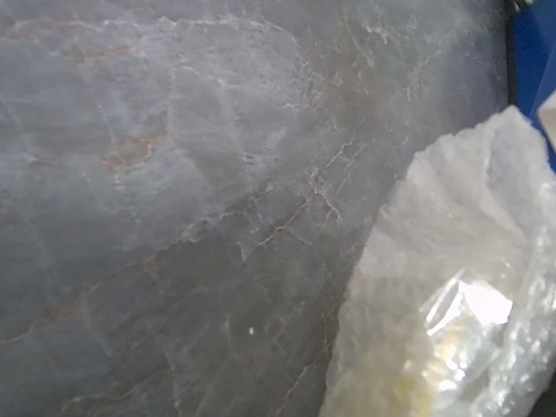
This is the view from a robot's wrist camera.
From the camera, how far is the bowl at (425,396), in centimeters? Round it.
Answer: approx. 8cm
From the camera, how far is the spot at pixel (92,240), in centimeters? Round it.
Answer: approx. 10cm
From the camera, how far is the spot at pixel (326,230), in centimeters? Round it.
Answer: approx. 14cm
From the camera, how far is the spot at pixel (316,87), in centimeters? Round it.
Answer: approx. 16cm
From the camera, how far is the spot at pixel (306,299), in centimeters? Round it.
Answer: approx. 13cm
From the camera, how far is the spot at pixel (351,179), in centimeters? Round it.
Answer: approx. 16cm
